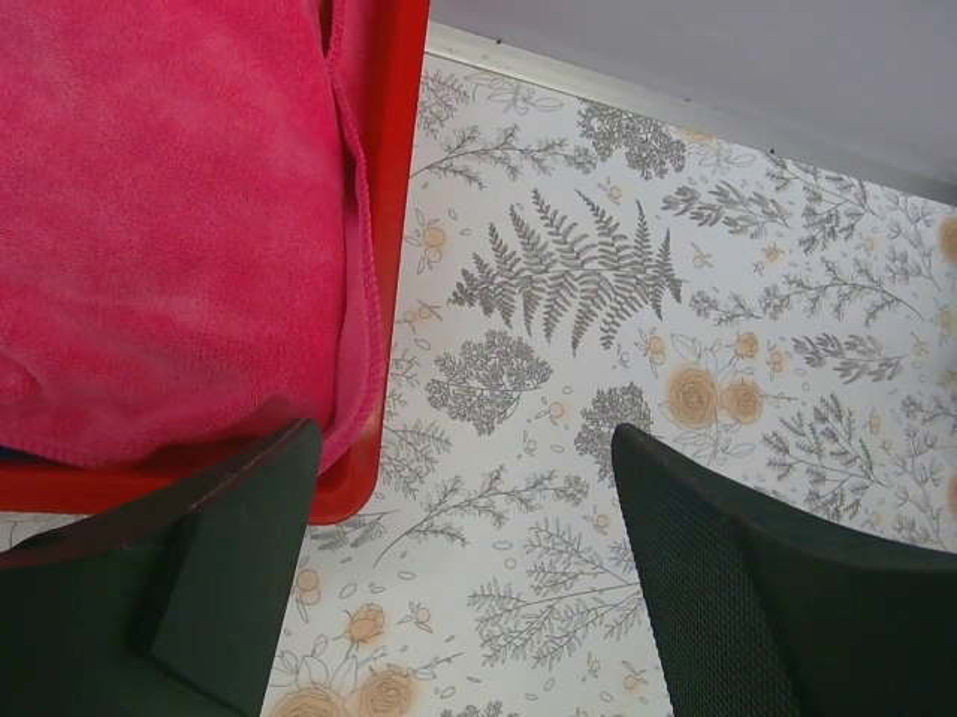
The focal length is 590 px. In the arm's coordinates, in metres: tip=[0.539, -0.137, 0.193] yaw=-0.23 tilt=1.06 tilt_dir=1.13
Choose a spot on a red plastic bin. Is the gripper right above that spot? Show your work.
Red plastic bin: at (35, 486)
Spot straight below the gripper: (387, 438)
Error right in the image ≈ -0.118 m
Error up in the image ≈ -0.016 m
Image right, in the arm's axes = (cos(yaw), sin(yaw)) = (cos(-0.23), sin(-0.23)) = (0.974, -0.228)
Image up, in the arm's axes = (-sin(yaw), cos(yaw)) = (0.228, 0.974)
Move = error right · image right + error up · image up = -0.118 · (0.974, -0.228) + (-0.016) · (0.228, 0.974) = (-0.119, 0.011) m
Goal = tip + move = (0.539, -0.137) + (-0.119, 0.011) = (0.420, -0.126) m
Length of the move = √((-0.119)² + 0.011²) = 0.120 m
Lined up (within 0.02 m)? 0.120 ≥ 0.02, so no
